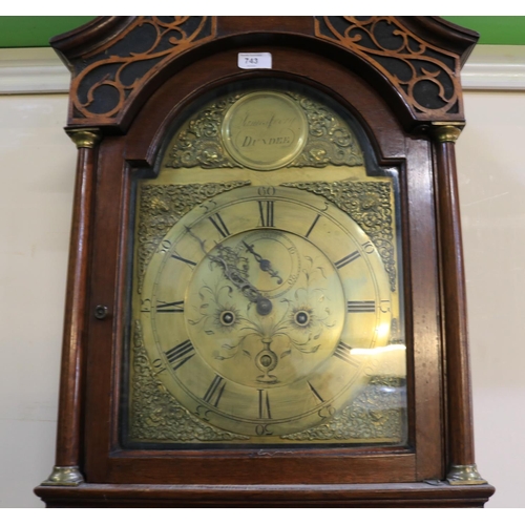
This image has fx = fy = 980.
- estimated depth of the brass clock dial: 45.6 in
- camera proximity the spot at (231, 389) vs the spot at (21, 408): the spot at (231, 389)
- sensor-to-longcase clock distance: 46.2 in
- depth at the spot at (245, 273): 46.1 in
